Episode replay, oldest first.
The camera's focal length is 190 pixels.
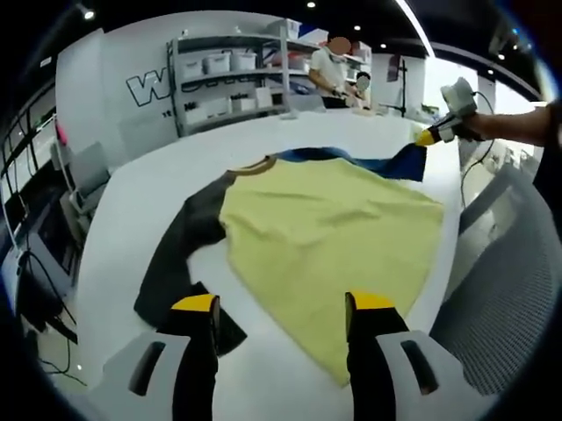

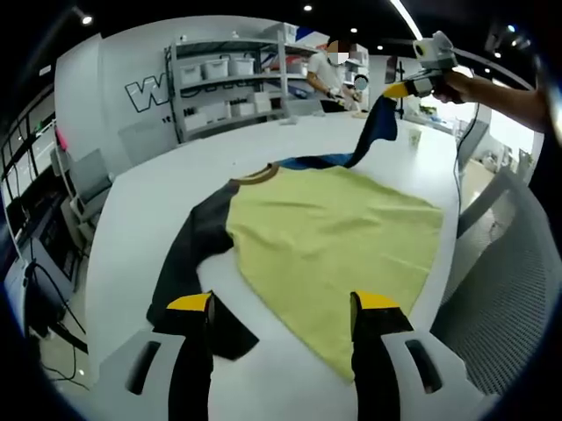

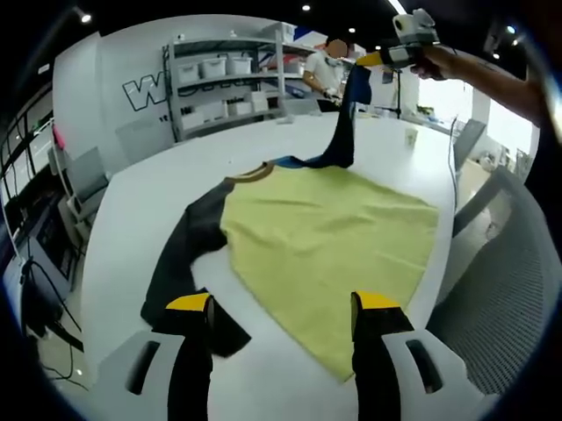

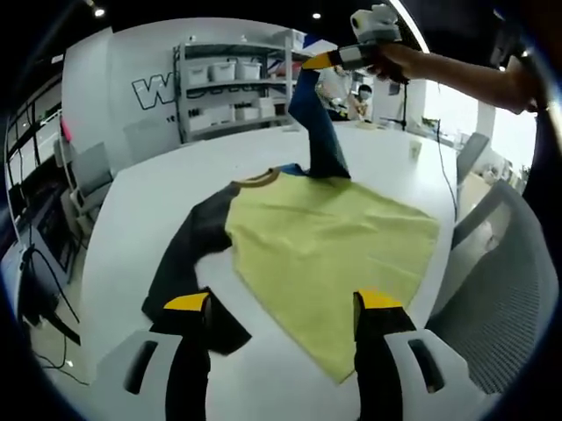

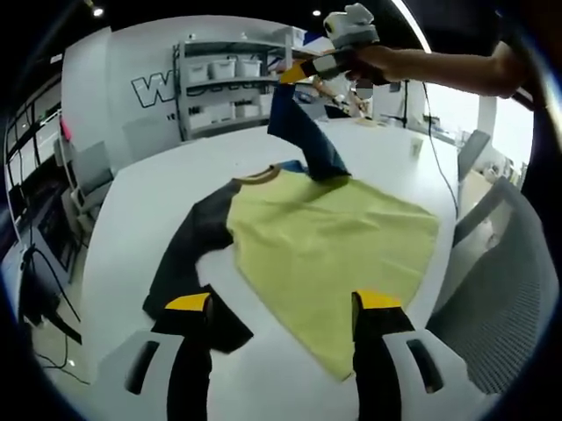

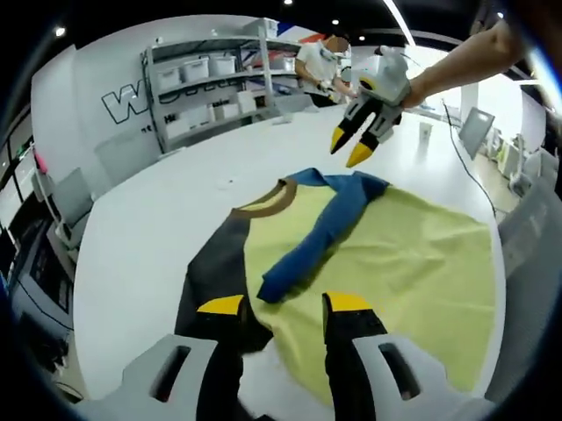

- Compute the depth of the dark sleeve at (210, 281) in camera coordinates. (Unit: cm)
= 20.2
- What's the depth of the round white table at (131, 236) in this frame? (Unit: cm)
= 29.5
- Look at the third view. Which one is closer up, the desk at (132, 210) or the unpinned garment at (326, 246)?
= unpinned garment
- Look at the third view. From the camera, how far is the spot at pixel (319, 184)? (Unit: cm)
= 39.8
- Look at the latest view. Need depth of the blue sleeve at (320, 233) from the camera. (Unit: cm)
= 22.3
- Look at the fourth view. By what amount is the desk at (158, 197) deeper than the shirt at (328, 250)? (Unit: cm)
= 15.6
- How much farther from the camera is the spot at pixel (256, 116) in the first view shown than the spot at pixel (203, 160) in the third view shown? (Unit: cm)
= 214.6
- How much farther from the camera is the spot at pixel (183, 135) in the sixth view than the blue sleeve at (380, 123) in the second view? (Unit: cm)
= 138.4
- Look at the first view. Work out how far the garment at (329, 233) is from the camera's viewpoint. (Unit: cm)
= 25.2
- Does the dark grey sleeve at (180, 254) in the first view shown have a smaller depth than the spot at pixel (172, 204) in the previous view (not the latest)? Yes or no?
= yes
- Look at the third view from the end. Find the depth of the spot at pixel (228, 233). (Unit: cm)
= 28.1
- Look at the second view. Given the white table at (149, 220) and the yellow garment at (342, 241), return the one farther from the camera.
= white table
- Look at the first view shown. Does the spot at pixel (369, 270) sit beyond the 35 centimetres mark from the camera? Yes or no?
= no
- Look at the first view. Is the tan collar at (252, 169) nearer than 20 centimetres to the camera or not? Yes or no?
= no
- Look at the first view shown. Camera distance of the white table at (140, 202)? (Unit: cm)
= 36.1
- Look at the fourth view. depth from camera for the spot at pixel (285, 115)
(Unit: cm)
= 250.2
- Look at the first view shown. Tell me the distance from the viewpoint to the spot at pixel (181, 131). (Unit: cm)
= 213.5
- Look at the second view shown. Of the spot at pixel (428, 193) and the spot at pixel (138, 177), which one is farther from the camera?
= spot at pixel (138, 177)
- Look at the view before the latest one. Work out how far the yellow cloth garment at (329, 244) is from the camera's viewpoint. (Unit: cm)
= 26.5
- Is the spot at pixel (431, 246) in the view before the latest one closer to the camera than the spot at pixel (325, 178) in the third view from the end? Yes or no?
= yes
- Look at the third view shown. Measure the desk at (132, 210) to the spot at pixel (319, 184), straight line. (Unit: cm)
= 47.6
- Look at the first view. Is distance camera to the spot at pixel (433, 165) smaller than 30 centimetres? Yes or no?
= no
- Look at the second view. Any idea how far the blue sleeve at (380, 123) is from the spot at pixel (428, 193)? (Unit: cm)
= 22.4
